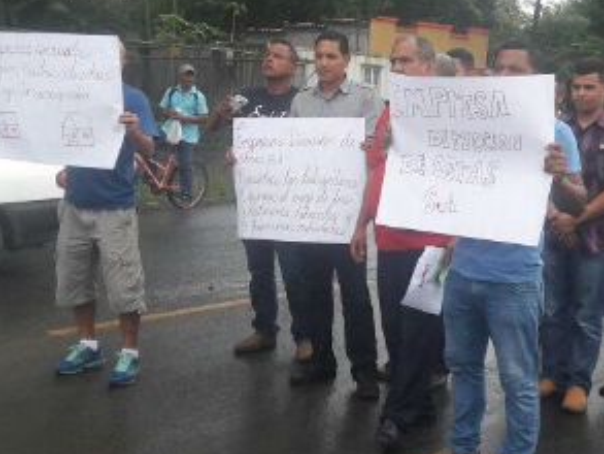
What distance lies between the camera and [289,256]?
5.16m

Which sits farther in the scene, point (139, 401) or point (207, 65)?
point (207, 65)

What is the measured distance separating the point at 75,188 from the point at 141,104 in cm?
56

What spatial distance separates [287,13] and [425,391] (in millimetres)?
39107

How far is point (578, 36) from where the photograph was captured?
33.7 meters

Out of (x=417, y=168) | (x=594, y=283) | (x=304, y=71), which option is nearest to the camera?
(x=417, y=168)

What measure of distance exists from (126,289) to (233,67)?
55.3ft

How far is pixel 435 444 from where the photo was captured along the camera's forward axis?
4384mm

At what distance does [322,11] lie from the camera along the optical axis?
41.3 metres

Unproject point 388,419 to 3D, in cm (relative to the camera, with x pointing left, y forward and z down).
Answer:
(-41, 430, 90)

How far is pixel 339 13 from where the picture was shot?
134 feet

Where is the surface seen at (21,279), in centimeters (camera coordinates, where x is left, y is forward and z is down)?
(220, 749, 41)

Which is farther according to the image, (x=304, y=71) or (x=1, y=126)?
(x=304, y=71)

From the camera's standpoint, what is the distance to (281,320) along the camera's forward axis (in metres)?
6.56

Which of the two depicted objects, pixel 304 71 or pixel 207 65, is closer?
pixel 207 65

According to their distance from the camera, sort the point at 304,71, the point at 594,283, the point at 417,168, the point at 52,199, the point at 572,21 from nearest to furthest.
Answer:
the point at 417,168 → the point at 594,283 → the point at 52,199 → the point at 304,71 → the point at 572,21

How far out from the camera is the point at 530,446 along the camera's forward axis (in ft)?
12.0

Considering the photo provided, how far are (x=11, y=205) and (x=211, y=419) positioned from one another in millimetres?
3362

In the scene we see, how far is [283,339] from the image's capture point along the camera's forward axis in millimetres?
5984

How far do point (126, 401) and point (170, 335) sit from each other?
1.23m

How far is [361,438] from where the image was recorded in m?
4.43

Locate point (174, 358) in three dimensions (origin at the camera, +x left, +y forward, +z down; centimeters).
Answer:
(75, 559, 78)

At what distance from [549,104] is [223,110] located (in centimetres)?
240
